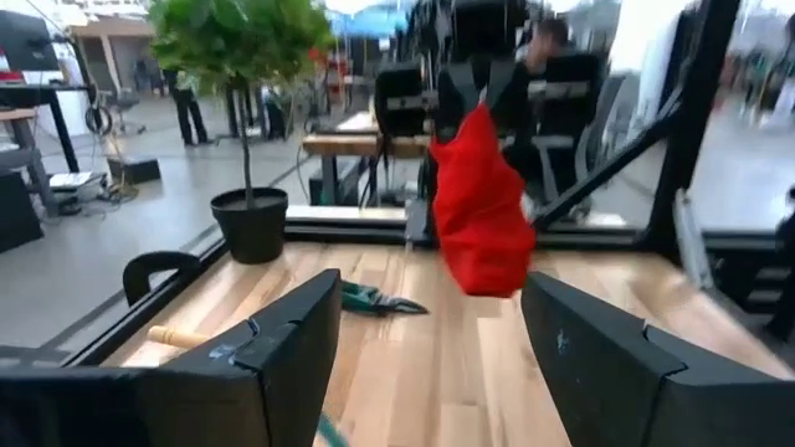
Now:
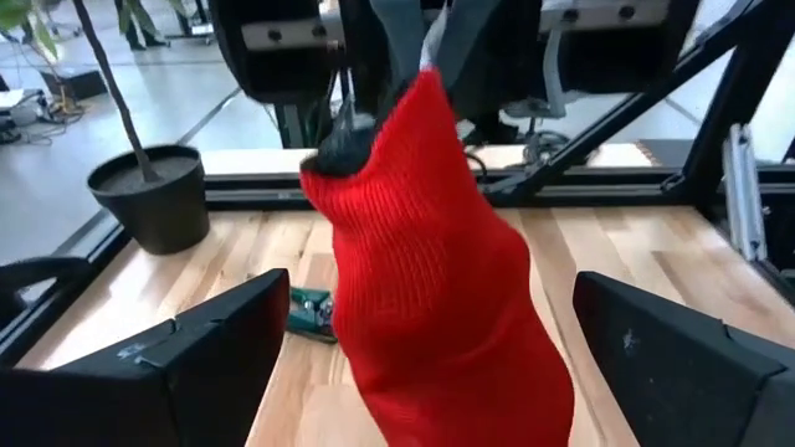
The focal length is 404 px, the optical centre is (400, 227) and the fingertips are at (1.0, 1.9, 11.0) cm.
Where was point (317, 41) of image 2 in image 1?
[422, 105]
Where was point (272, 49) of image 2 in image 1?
[400, 109]
